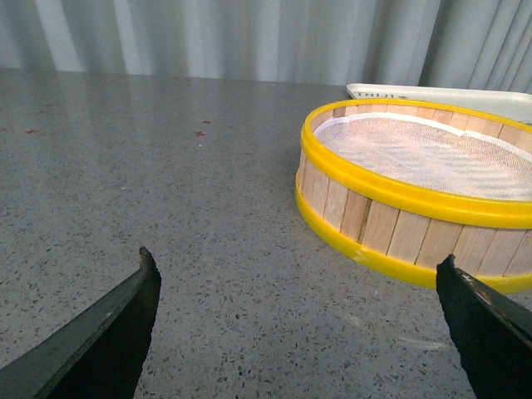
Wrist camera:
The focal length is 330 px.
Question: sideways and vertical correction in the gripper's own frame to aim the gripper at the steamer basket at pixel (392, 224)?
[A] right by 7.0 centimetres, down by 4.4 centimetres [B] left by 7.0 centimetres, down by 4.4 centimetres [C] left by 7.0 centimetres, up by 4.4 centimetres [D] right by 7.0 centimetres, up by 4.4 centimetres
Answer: [A]

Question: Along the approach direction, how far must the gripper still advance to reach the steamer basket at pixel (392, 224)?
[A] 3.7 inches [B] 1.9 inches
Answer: [A]

